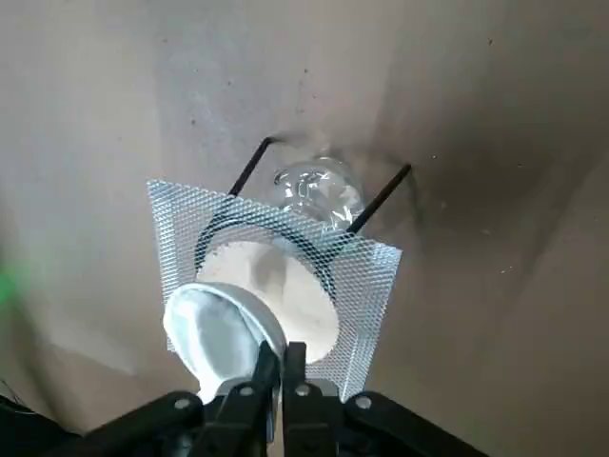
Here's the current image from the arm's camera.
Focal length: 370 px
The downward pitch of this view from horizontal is 54 deg.
